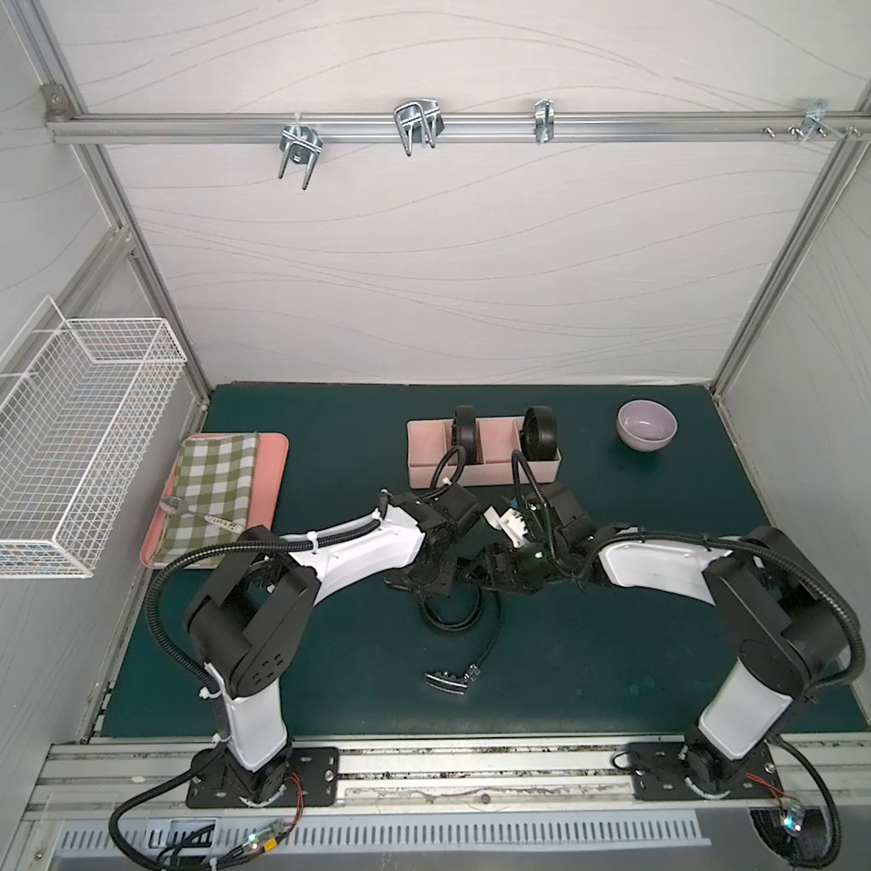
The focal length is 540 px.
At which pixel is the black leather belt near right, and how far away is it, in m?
(463, 433), 0.985 m
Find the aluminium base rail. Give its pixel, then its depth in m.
(99, 776), 0.761 m
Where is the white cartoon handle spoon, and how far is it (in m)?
(173, 505), 1.001 m
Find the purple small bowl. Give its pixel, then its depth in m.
(642, 425), 1.138 m
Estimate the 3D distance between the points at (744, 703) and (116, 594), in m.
0.953
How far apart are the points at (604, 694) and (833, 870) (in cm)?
32.6
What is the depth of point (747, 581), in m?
0.495
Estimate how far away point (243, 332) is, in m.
1.139
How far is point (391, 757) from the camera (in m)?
0.777
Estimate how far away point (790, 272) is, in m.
1.021
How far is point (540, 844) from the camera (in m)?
0.708
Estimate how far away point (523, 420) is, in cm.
109.0
